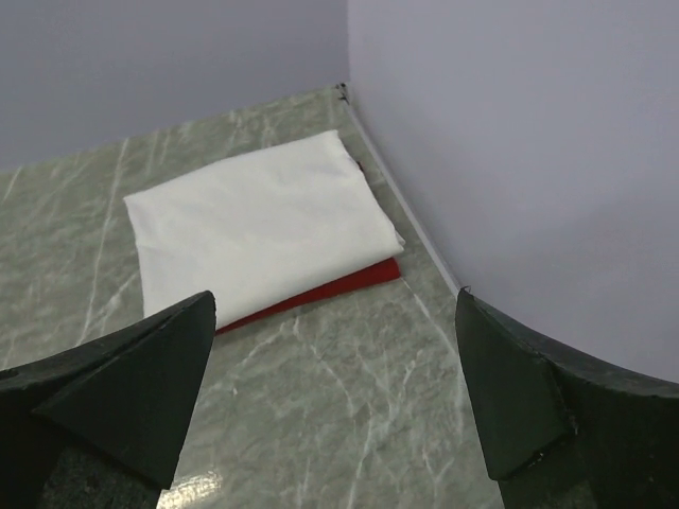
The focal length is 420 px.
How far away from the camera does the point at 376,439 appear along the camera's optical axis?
0.403m

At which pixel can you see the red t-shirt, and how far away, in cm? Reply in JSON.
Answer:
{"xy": [317, 295], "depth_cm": 46.6}

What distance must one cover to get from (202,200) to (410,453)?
360mm

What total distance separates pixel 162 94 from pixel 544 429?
0.650 meters

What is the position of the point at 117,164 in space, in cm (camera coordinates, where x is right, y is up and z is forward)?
(-32.9, 12.5, 59.1)

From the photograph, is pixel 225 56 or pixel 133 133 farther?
pixel 133 133

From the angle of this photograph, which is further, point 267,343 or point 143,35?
point 143,35

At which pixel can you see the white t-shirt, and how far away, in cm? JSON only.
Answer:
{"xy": [255, 224], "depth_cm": 46.9}

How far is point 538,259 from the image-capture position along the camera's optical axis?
354 mm

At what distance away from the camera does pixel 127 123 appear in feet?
1.992

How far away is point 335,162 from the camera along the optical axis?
20.45 inches

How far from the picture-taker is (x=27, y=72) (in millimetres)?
507

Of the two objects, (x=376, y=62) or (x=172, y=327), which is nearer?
(x=172, y=327)

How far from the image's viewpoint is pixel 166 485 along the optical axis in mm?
111

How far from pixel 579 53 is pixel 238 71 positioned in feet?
1.603

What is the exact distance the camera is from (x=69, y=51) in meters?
0.505

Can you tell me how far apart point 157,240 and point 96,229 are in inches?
4.74

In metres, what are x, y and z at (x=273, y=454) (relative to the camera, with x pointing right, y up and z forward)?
(-0.071, -0.193, 0.397)

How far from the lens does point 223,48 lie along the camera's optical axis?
573 millimetres
